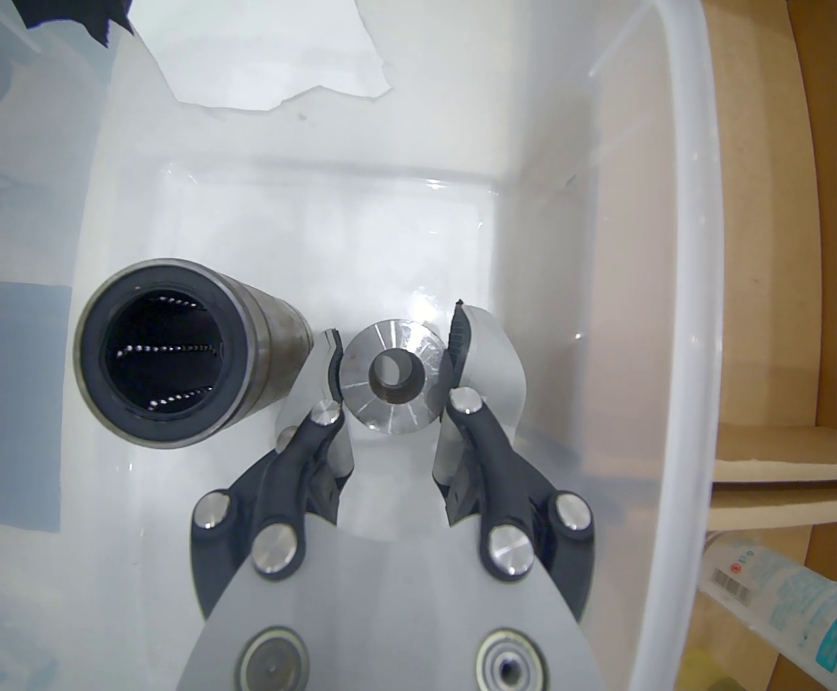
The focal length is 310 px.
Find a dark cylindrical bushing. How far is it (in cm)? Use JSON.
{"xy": [178, 351], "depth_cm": 11.5}
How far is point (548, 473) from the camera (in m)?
0.104
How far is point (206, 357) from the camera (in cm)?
13.2
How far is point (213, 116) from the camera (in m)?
0.123
